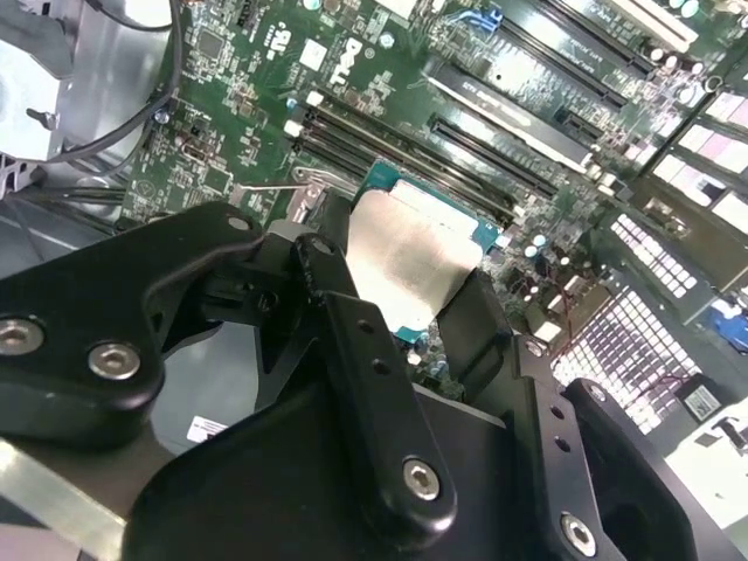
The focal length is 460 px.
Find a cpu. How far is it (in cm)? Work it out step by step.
Position in the image: (407, 262)
Edges: (350, 220), (459, 288)
Apparent size = √((459 − 350)² + (288 − 220)²) = 128 px
Physical size ≈ 4.2 cm
Depth = focal length × physical size / apparent size = 460 × 4.2 / 128 = 15.1 cm
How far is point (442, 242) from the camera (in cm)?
14.1
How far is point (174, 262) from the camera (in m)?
0.084
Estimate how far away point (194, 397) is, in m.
0.275
